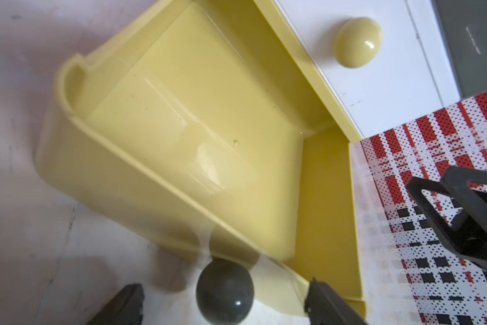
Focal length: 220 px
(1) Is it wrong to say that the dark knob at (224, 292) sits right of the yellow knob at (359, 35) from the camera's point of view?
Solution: yes
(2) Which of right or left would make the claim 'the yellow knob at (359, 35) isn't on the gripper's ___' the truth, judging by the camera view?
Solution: left
